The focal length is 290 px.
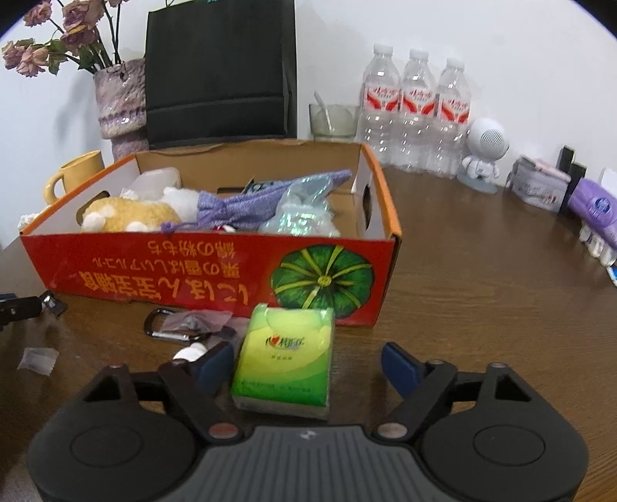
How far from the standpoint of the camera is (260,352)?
0.151m

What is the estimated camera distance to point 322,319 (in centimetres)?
16.8

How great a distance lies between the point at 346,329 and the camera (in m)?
0.192

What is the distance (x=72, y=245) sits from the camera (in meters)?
0.162

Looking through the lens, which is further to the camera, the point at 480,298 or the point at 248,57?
the point at 248,57

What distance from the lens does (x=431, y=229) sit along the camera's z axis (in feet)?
1.011

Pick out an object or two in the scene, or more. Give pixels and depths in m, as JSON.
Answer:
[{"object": "red cardboard box", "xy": [216, 278], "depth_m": 0.172}, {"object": "green tissue pack", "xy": [285, 363], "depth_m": 0.146}]

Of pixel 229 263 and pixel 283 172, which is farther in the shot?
pixel 283 172

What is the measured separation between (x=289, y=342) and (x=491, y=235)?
294 millimetres

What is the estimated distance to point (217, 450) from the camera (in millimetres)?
49

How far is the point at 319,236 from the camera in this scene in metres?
0.146

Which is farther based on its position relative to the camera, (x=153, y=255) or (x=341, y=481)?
(x=153, y=255)

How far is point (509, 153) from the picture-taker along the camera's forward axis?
43.9cm

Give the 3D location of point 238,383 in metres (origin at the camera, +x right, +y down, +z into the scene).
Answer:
(-0.037, 0.054, 0.138)

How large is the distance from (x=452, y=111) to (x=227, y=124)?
36.9 cm

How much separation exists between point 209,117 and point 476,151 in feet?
1.504

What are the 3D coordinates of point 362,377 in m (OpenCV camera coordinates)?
(0.031, 0.059, 0.163)

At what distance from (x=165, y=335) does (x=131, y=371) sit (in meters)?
0.035
